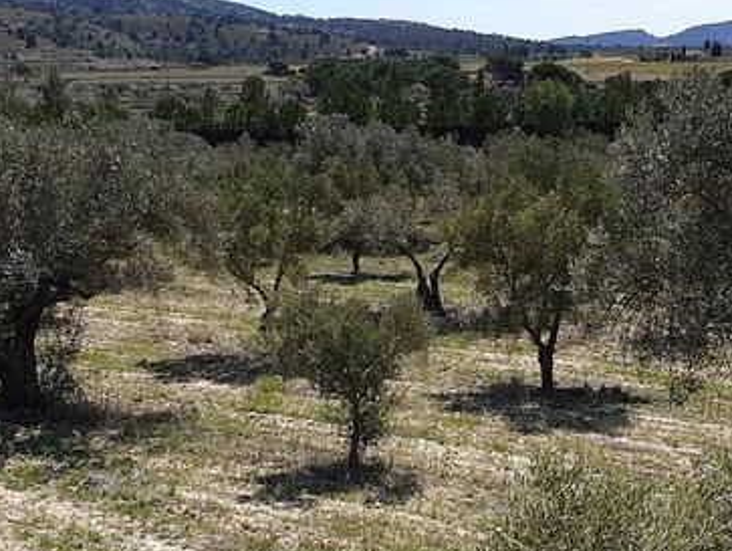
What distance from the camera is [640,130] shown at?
26191 millimetres

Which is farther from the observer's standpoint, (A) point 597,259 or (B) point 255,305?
(B) point 255,305

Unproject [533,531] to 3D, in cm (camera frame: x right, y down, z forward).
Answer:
(189, 290, 1010)

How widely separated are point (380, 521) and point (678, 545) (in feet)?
54.9

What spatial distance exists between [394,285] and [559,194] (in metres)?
24.1

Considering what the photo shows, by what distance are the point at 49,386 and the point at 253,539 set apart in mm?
14860

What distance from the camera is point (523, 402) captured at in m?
36.7

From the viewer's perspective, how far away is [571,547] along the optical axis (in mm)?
9742

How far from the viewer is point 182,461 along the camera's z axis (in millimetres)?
28659

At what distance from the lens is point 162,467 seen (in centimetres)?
2807

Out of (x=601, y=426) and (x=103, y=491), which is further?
(x=601, y=426)

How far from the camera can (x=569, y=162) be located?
171 feet

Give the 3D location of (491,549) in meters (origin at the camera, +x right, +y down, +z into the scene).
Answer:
(1.50, 3.28, 10.69)

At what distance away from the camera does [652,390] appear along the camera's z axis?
38387 millimetres

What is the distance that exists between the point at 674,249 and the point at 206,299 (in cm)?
4083

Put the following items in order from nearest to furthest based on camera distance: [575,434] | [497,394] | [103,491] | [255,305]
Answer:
[103,491], [575,434], [497,394], [255,305]

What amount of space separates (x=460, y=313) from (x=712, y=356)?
3384 cm

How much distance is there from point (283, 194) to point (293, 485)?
2772 cm

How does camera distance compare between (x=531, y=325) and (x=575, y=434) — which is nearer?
(x=575, y=434)

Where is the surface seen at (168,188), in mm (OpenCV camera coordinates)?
(-7252, -3141, 34481)

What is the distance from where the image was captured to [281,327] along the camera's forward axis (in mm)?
29592

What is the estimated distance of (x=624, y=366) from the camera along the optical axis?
42.6 meters

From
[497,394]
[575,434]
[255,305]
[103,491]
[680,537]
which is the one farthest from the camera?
[255,305]
